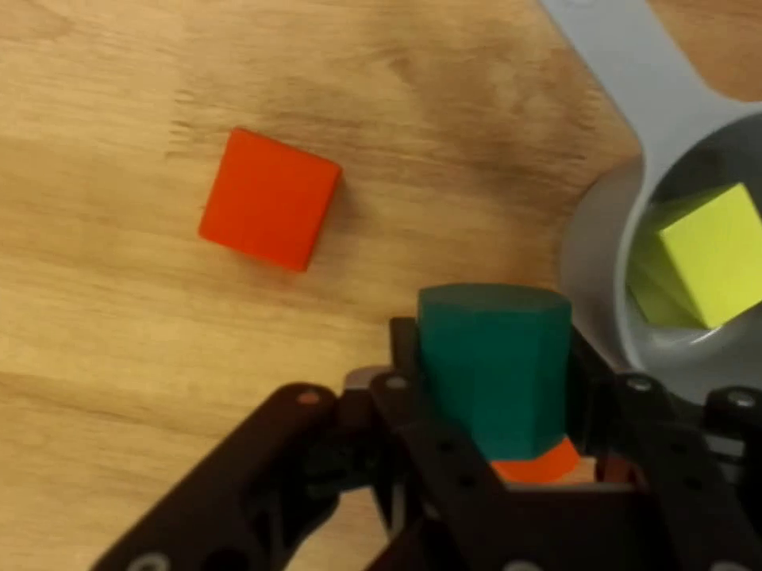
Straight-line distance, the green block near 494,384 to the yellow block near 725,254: 8.5 cm.
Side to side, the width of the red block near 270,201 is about 3.2 cm.
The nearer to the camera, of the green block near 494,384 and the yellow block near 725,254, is the green block.
